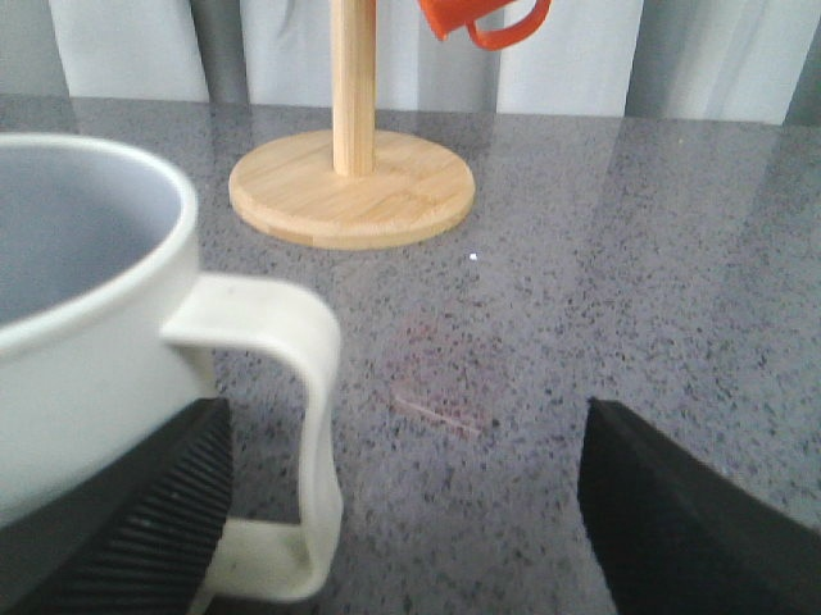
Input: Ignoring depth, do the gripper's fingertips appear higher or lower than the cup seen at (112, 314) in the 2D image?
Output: lower
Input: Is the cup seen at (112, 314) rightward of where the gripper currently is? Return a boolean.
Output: false
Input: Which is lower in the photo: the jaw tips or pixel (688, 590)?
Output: pixel (688, 590)
